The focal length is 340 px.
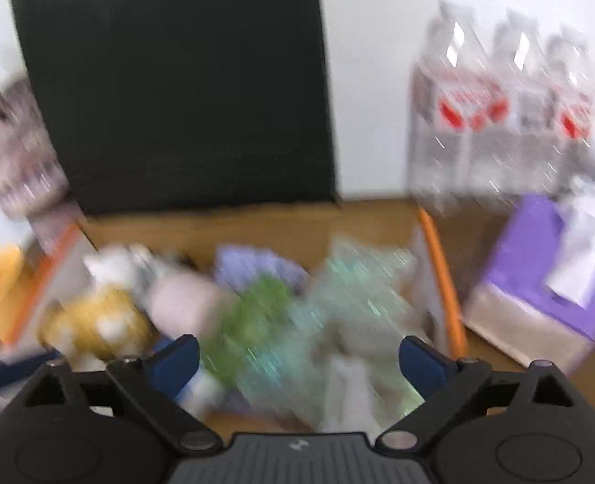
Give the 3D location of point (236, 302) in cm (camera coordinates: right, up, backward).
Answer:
(-4.5, -4.4, -24.7)

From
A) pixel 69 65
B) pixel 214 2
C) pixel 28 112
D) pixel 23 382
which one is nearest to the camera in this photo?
pixel 23 382

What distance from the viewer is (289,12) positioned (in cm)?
17.4

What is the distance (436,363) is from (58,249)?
12.92 inches

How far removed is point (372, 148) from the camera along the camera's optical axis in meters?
0.372

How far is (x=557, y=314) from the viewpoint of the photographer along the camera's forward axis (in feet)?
0.564

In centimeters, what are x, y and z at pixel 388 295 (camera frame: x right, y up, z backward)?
(5.7, -3.3, -20.7)

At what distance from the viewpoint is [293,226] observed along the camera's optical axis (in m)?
0.280

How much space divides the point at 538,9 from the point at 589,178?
8.29 inches

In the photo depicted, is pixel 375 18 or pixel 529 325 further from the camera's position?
pixel 375 18

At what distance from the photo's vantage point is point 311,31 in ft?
0.594

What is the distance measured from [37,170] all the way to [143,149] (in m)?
0.157

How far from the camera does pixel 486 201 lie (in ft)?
1.198

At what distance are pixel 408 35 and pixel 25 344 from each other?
0.447m

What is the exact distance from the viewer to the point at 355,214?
0.265 metres

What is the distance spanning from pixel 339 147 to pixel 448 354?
0.873ft

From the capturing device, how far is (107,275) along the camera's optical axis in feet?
0.884

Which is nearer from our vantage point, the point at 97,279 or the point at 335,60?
the point at 97,279

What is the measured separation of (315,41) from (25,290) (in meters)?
0.352

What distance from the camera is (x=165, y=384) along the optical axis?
10.3 centimetres

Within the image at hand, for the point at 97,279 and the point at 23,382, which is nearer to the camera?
the point at 23,382

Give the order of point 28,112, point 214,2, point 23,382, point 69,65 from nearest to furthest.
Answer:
1. point 23,382
2. point 214,2
3. point 69,65
4. point 28,112

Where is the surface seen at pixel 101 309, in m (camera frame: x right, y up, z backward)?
(-0.153, -0.051, -0.232)
